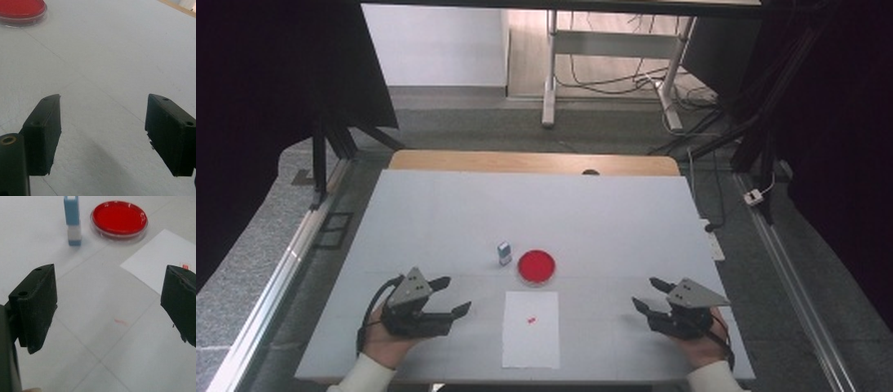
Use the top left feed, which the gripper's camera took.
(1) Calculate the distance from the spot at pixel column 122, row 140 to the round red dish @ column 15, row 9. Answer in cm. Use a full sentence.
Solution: Taking depth into account, the spot at pixel column 122, row 140 and the round red dish @ column 15, row 9 are 21.0 centimetres apart.
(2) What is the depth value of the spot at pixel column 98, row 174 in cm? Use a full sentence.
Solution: Seen from the camera, the spot at pixel column 98, row 174 lies at a depth of 12.3 centimetres.
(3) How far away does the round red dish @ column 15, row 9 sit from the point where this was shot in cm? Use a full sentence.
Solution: The distance between the camera and the round red dish @ column 15, row 9 comes out to 22.2 centimetres.
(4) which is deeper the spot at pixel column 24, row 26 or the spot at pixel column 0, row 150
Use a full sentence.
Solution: Given the spot at pixel column 24, row 26 and the spot at pixel column 0, row 150, the farther one from the lens is the spot at pixel column 24, row 26.
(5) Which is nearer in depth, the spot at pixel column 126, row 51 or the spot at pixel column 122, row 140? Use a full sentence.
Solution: Between the spot at pixel column 126, row 51 and the spot at pixel column 122, row 140, the one that comes first in depth is the spot at pixel column 122, row 140.
